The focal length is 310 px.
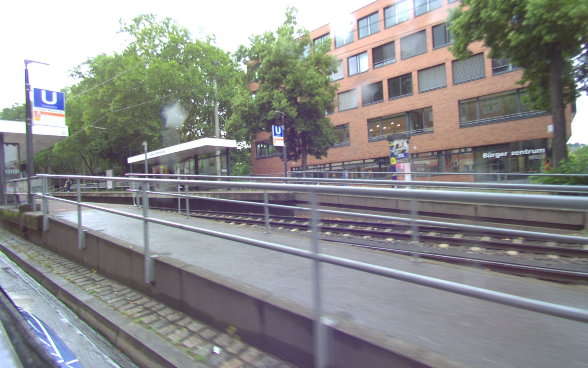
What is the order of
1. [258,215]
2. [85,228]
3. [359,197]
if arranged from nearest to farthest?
1. [85,228]
2. [359,197]
3. [258,215]

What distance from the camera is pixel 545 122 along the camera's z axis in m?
21.1

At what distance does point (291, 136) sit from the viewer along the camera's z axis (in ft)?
79.3

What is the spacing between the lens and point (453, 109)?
81.4 feet

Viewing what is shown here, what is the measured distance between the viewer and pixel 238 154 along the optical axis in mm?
33545

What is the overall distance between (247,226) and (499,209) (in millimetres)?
7687

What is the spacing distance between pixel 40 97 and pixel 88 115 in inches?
928

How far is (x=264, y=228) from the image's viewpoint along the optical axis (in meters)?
9.95

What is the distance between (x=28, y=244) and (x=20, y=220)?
164cm

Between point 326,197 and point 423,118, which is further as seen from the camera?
point 423,118

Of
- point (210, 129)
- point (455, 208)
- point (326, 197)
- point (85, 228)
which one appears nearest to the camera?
point (85, 228)

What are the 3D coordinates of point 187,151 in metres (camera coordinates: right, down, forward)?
(-6.76, -2.06, 20.23)

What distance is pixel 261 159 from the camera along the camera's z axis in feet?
128

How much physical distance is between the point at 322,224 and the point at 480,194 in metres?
8.76

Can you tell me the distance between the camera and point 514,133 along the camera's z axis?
2227 cm

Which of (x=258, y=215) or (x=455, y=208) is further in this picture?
(x=258, y=215)

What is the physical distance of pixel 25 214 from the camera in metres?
7.47

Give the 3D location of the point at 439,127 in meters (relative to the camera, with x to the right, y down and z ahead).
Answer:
(12.55, -4.51, 25.49)

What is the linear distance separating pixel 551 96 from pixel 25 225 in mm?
21361

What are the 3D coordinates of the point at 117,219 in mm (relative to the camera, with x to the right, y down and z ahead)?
(-3183, 654, 5665)

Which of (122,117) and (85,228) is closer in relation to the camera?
(85,228)

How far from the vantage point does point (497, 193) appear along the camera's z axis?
46.2 feet

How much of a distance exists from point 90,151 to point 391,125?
1486 inches
